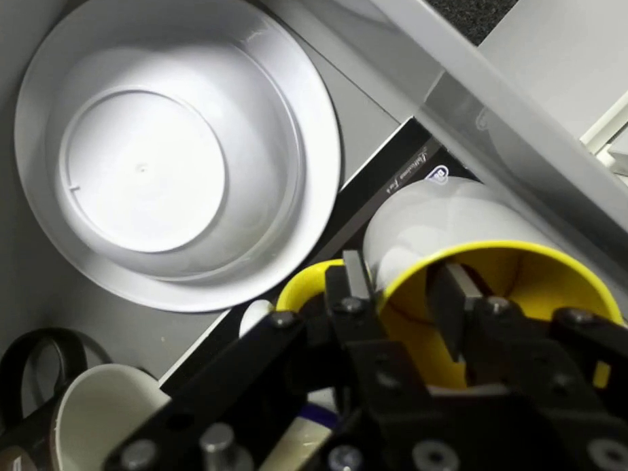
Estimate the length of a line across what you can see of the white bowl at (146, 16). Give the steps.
Actual span: about 16.6 cm
Opposite edges: (46, 233), (308, 58)
Span in the image = sqrt((308 - 46)^2 + (233 - 58)^2) = 315 px
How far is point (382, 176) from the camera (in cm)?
23.3
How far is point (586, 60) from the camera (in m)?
0.360
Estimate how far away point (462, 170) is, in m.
0.229
